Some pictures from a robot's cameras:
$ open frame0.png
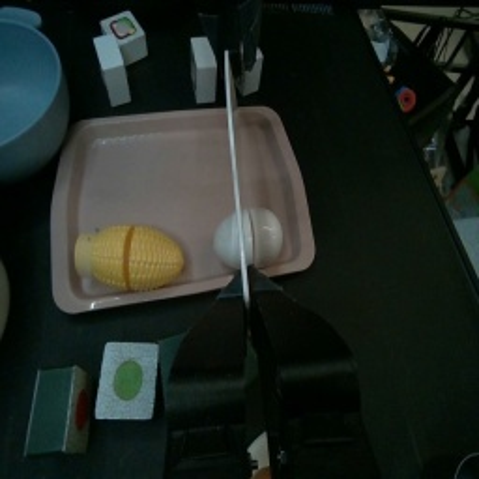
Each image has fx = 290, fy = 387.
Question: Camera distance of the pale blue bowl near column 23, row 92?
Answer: approx. 0.251 meters

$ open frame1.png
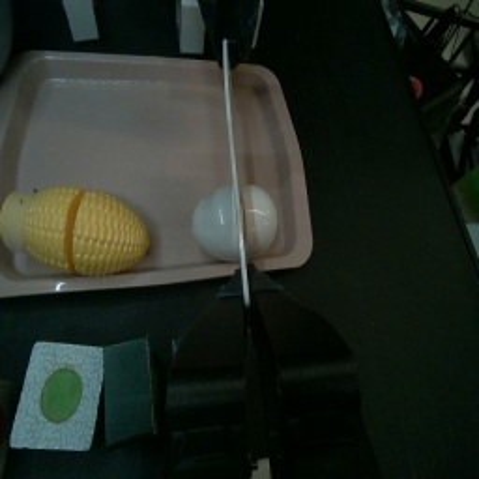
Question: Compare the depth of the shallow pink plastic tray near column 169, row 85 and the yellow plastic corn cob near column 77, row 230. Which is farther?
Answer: the shallow pink plastic tray

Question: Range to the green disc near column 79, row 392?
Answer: approx. 0.122 meters

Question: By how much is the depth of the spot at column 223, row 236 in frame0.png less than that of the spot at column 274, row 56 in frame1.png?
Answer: 0.051 meters

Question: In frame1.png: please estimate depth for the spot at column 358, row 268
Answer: approx. 0.209 meters

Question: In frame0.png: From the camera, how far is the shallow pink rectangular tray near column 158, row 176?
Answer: approx. 0.246 meters

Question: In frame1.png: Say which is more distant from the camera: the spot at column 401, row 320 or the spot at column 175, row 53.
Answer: the spot at column 175, row 53

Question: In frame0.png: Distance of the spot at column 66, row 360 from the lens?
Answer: approx. 0.189 meters

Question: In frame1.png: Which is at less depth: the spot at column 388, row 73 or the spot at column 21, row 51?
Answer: the spot at column 21, row 51

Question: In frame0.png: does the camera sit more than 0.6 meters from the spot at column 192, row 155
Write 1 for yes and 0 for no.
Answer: 0

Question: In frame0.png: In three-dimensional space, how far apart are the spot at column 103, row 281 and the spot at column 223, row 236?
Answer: approx. 0.082 meters

